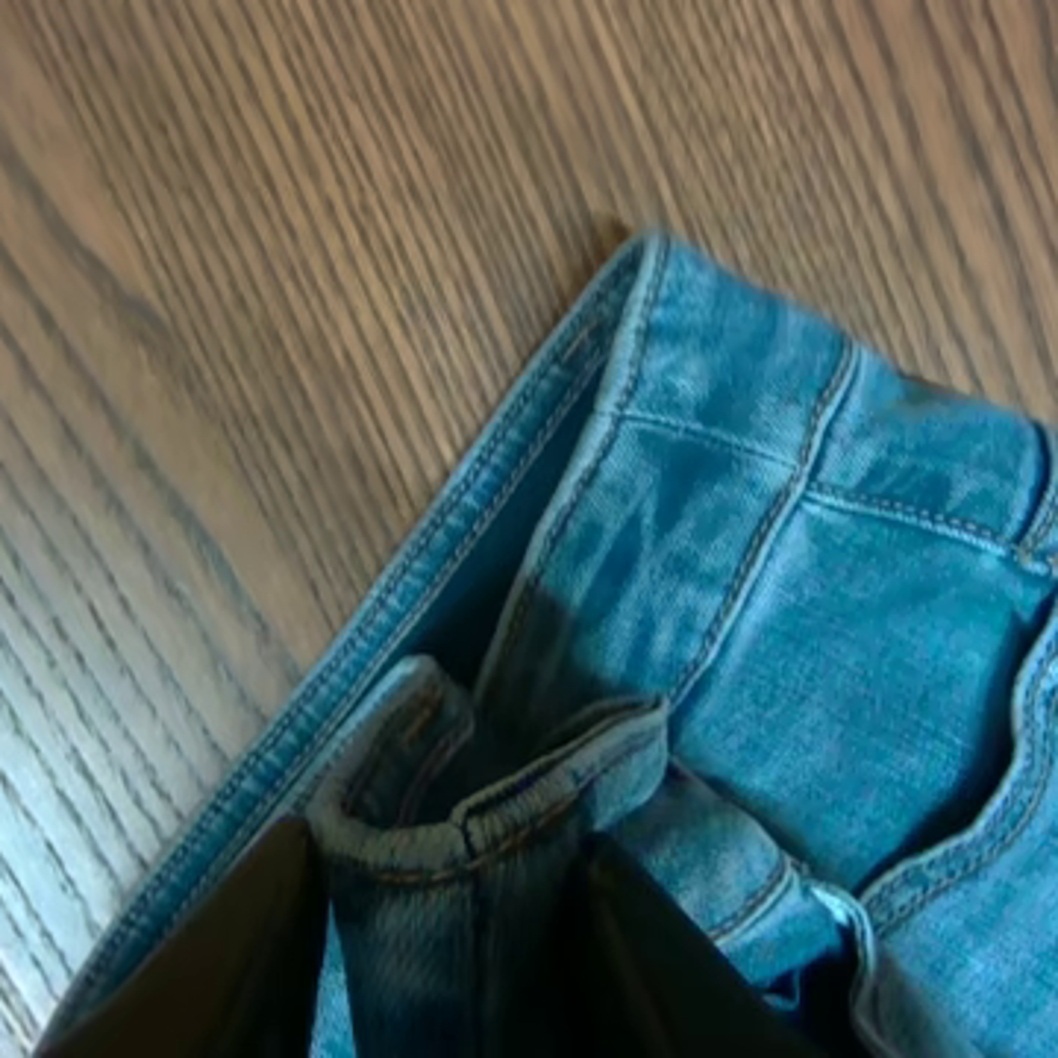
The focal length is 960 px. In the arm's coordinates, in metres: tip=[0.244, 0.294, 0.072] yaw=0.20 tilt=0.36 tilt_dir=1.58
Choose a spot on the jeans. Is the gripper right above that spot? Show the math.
Jeans: pixel (783, 630)
Where the gripper would land: (416, 688)
Error right in the picture: about 0.066 m
Error up in the picture: about 0.008 m
Picture right, in the arm's axes = (cos(yaw), sin(yaw)) = (cos(0.20), sin(0.20)) = (0.980, 0.199)
Picture up, in the arm's axes = (-sin(yaw), cos(yaw)) = (-0.199, 0.980)
Move = error right * picture right + error up * picture up = 0.066 * (0.980, 0.199) + 0.008 * (-0.199, 0.980) = (0.063, 0.021) m
Goal = tip + move = (0.244, 0.294) + (0.063, 0.021) = (0.307, 0.315) m
Length of the move = sqrt(0.063^2 + 0.021^2) = 0.066 m
Lined up (within 0.02 m)? 0.066 >= 0.02, so no
